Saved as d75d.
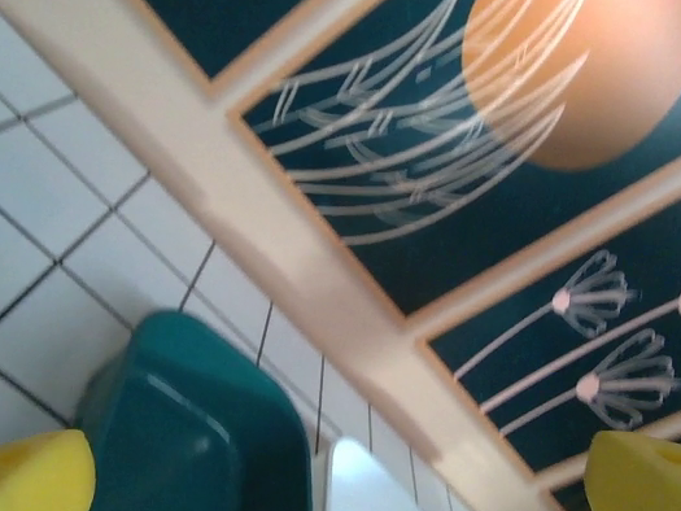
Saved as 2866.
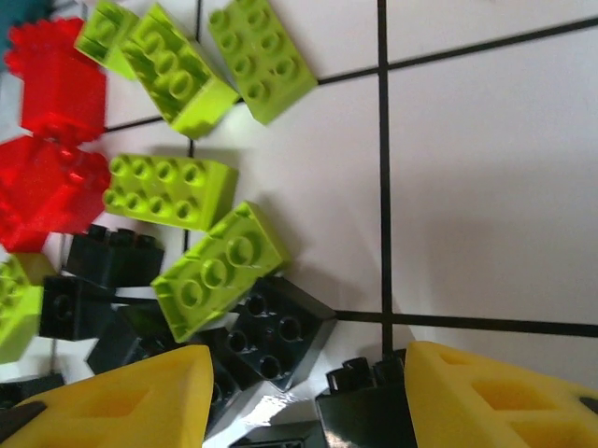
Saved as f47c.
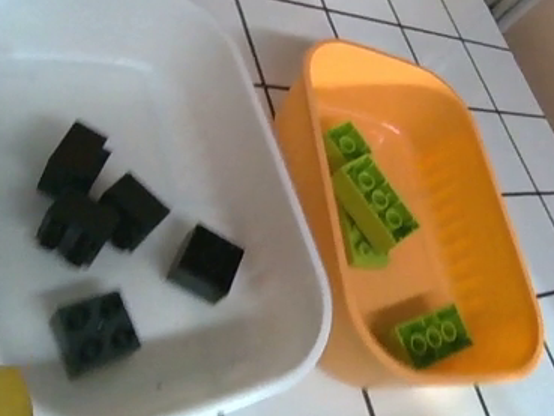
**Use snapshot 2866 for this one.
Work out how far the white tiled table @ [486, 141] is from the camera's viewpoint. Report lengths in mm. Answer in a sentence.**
In camera coordinates, the white tiled table @ [486, 141] has a depth of 130 mm.

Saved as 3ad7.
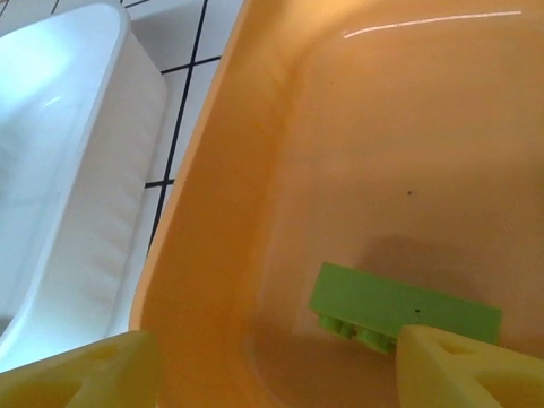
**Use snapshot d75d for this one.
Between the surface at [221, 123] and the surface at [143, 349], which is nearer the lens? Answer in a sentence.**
Comparing the surface at [143, 349] with the surface at [221, 123], the nearer to the camera is the surface at [143, 349].

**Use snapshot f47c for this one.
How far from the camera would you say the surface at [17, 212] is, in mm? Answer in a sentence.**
The distance between the lens and the surface at [17, 212] is 314 mm.

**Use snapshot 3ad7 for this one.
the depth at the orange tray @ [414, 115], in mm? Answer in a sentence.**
The range from the camera to the orange tray @ [414, 115] is 226 mm.

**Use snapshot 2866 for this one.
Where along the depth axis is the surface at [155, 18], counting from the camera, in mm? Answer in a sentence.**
The depth of the surface at [155, 18] is 184 mm.

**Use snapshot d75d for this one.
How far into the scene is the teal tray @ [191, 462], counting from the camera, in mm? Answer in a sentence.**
Judging by eye, the teal tray @ [191, 462] is 357 mm from the camera.

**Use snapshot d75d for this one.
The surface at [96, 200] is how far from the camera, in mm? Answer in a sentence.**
The surface at [96, 200] sits 437 mm from the camera.

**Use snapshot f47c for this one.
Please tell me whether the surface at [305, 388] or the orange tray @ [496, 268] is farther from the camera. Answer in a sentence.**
Comparing the surface at [305, 388] with the orange tray @ [496, 268], the object at greater depth is the orange tray @ [496, 268].

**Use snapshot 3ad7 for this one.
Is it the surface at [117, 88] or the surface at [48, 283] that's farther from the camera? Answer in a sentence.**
Of the surface at [117, 88] and the surface at [48, 283], the one farther from the camera is the surface at [117, 88].

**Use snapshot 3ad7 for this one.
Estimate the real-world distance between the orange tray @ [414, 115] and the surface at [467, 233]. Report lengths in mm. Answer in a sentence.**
The vector from the orange tray @ [414, 115] to the surface at [467, 233] has a length of 68 mm.

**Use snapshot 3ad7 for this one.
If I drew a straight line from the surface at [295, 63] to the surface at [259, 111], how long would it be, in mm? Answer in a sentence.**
distance from the surface at [295, 63] to the surface at [259, 111] is roughly 50 mm

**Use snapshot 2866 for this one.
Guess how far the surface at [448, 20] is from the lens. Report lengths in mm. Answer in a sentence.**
The camera depth at the surface at [448, 20] is 141 mm.

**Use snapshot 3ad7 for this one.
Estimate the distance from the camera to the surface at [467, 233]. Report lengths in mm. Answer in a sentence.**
The surface at [467, 233] sits 190 mm from the camera.

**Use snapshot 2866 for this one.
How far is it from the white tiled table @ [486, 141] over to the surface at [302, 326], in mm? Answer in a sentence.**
The real-world distance between the white tiled table @ [486, 141] and the surface at [302, 326] is approximately 92 mm.

